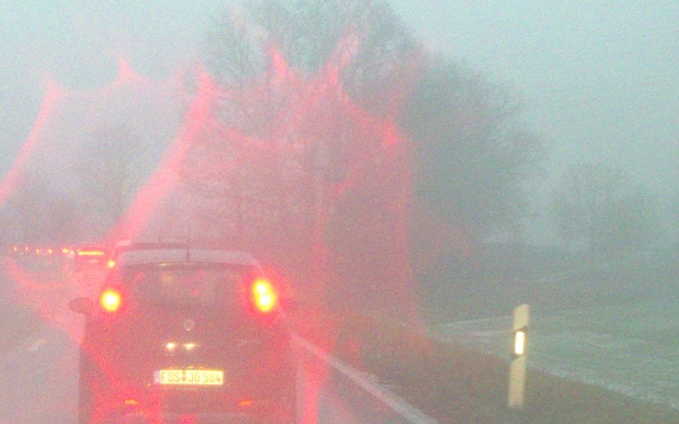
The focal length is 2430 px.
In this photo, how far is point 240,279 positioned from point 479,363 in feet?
12.6

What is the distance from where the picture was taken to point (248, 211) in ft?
58.3

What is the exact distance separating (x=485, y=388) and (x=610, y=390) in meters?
1.05

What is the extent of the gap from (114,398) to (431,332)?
4212 mm

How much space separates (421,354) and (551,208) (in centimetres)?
167

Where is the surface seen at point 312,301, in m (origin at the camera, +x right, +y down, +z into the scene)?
(-0.19, 0.64, 17.53)

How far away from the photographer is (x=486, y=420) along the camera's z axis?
20.8 metres

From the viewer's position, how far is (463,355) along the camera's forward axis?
20916 mm

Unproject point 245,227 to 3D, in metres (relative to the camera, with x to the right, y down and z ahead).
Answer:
(-0.68, 0.11, 17.54)

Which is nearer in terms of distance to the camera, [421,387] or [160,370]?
[160,370]

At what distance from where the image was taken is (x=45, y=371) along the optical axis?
57.3ft

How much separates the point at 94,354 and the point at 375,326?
2.05 meters

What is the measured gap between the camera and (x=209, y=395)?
57.2ft

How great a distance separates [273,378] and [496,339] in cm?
380

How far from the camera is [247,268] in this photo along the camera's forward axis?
17573mm

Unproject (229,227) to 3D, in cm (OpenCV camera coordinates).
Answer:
(-79, 11, 1756)

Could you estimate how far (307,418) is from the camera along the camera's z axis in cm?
1752

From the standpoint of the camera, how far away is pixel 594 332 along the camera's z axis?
68.7ft

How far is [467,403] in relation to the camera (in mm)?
20851

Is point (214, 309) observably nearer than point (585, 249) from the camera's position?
Yes
